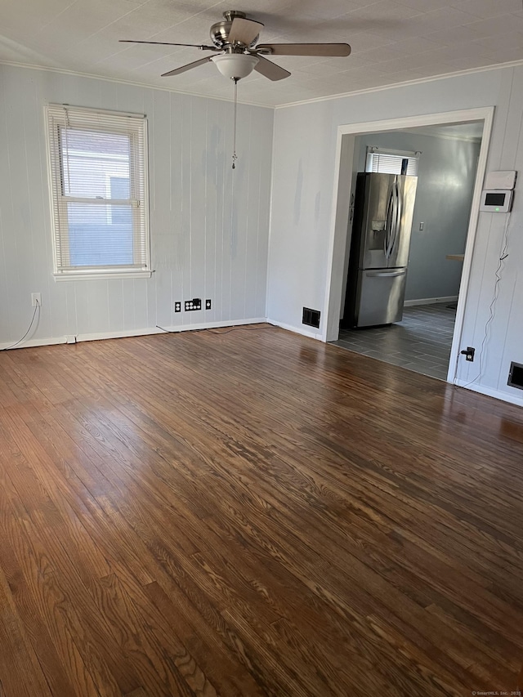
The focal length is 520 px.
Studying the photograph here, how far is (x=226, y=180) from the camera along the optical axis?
5.83 m

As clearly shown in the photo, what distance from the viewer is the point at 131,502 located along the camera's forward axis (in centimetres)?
254

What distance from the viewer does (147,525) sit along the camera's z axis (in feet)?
7.74

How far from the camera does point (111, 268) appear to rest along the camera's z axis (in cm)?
534

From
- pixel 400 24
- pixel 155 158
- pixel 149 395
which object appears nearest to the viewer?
pixel 400 24

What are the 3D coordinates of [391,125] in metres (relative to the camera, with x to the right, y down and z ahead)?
(1.16, -2.00, 4.68)

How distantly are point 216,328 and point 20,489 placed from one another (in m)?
3.73

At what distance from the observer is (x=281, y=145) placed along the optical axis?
5.96 m

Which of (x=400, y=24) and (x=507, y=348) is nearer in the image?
(x=400, y=24)

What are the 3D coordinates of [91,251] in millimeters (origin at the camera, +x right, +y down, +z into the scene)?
(-1693, -966, 5191)

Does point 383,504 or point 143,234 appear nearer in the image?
point 383,504

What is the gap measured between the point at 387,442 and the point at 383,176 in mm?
3880

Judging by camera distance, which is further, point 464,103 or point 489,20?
point 464,103

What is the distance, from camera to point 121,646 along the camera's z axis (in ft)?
5.62

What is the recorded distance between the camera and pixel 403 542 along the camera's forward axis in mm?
2328

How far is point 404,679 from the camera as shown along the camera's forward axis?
1641 millimetres

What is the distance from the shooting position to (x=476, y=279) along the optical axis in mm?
4176

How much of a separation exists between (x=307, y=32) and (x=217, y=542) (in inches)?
123

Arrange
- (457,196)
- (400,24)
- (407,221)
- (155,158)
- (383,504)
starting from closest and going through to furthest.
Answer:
(383,504), (400,24), (155,158), (407,221), (457,196)

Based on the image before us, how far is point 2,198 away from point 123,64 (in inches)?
61.7

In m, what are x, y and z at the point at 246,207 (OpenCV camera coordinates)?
(-0.18, -1.63, 6.05)

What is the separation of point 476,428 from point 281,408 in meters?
1.36

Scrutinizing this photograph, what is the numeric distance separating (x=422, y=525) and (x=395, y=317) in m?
4.59
